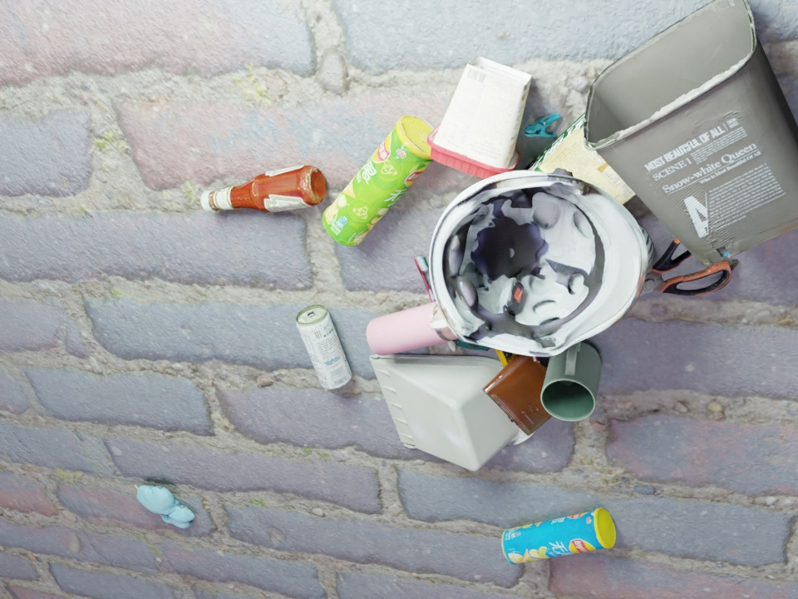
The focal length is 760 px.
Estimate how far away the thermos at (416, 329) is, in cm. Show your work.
Edge pixels: (366, 340), (446, 320)
Actual size parallel to the image plane ≈ 12.9 cm
Size in pixels = √((446 - 366)² + (340 - 320)²) = 82 px
Depth = focal length × actual size / size in pixels = 760 × 12.9 / 82 = 119.6 cm
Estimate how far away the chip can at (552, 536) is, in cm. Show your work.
Edge pixels: (502, 545), (615, 526)
Actual size parallel to the image plane ≈ 21.6 cm
Size in pixels = √((615 - 502)² + (545 - 526)²) = 115 px
Depth = focal length × actual size / size in pixels = 760 × 21.6 / 115 = 142.7 cm
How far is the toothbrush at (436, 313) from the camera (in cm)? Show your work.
Edge pixels: (415, 256), (452, 352)
Actual size parallel to the image plane ≈ 16.5 cm
Size in pixels = √((452 - 415)² + (352 - 256)²) = 103 px
Depth = focal length × actual size / size in pixels = 760 × 16.5 / 103 = 121.7 cm
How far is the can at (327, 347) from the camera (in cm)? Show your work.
Edge pixels: (307, 306), (340, 387)
Actual size parallel to the image plane ≈ 15.1 cm
Size in pixels = √((340 - 307)² + (387 - 306)²) = 87 px
Depth = focal length × actual size / size in pixels = 760 × 15.1 / 87 = 131.9 cm
